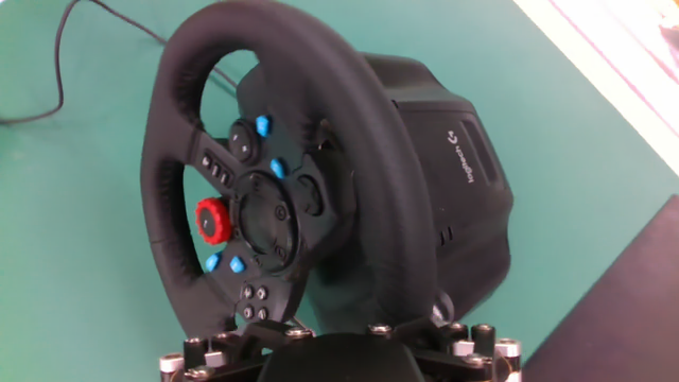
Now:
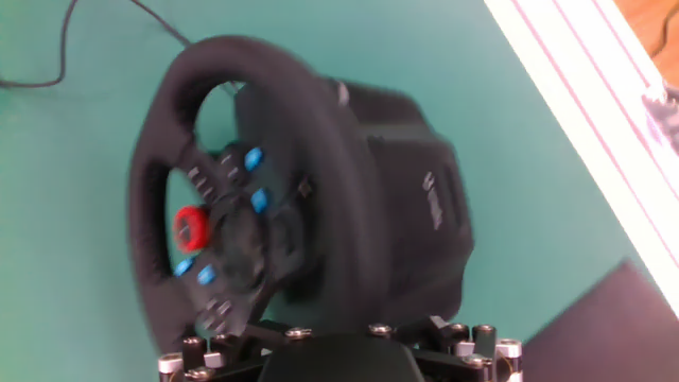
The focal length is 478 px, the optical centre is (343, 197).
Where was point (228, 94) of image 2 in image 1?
[230, 94]
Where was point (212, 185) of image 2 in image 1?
[226, 171]
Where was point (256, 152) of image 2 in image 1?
[263, 120]
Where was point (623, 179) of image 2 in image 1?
[655, 115]
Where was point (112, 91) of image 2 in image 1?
[114, 111]
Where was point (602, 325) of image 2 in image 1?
[663, 270]
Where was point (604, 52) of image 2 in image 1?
out of view
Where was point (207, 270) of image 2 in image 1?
[236, 260]
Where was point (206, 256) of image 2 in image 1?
[232, 247]
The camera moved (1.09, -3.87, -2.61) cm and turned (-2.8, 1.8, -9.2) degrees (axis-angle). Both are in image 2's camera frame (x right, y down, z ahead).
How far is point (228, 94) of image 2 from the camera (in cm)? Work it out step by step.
In image 1: (230, 94)
Lens distortion: small
Without the rotation = (230, 94) rotated by (2.8, -1.8, 9.2) degrees = (233, 50)
Shift in y = 50 - 94 = -44 px
Pixels from centre = 50 - 197 = -147 px
Depth = (focal length * move down - pixels from centre * move ahead) / shift = (478 * (-3.87) - (-147) * (-2.61)) / (-44) = (-1849.86 - 383.67) / (-44) = -2233.53 / (-44) = 50.8 cm
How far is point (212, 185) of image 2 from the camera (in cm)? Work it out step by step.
In image 1: (226, 171)
Lens distortion: small
Without the rotation = (226, 171) rotated by (2.8, -1.8, 9.2) degrees = (217, 127)
Shift in y = 127 - 185 = -58 px
Pixels from centre = 127 - 197 = -70 px
Depth = (focal length * move down - pixels from centre * move ahead) / shift = (478 * (-3.87) - (-70) * (-2.61)) / (-58) = (-1849.86 - 182.7) / (-58) = -2032.56 / (-58) = 35.0 cm
